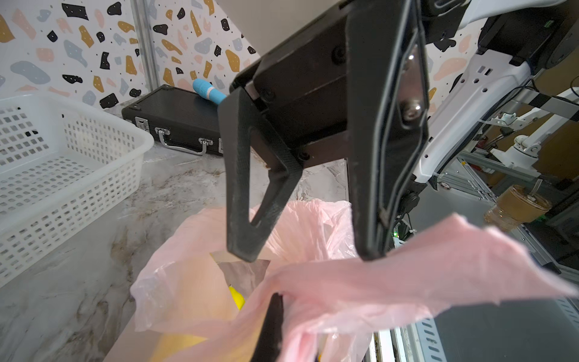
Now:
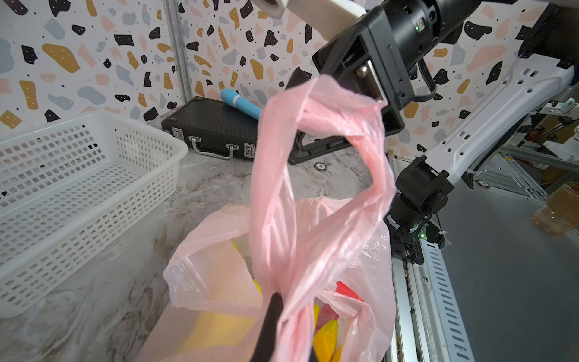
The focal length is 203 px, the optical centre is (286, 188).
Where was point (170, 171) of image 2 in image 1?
[132, 165]
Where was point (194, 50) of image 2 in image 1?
[162, 34]
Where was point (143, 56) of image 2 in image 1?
[99, 33]
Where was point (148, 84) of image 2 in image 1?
[106, 66]
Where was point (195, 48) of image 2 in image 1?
[164, 31]
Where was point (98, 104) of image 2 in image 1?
[39, 84]
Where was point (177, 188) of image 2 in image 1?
[141, 185]
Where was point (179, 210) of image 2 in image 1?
[143, 209]
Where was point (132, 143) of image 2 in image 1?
[84, 132]
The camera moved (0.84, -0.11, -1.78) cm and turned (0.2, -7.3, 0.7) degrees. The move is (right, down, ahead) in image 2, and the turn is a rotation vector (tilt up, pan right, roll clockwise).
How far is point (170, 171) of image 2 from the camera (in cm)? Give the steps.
Same point in image 1: (132, 165)
Lens distortion: small
With the camera's turn undone = (132, 165) rotated by (-0.2, 7.3, -0.7) degrees = (169, 169)
Shift in y = 169 − 171 = -2 px, too small to triangulate
Estimated depth ≈ 38.8 cm
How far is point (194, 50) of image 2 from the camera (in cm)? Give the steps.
Same point in image 1: (162, 34)
Lens distortion: small, but non-square pixels can throw off triangulation
Estimated depth ≈ 69.1 cm
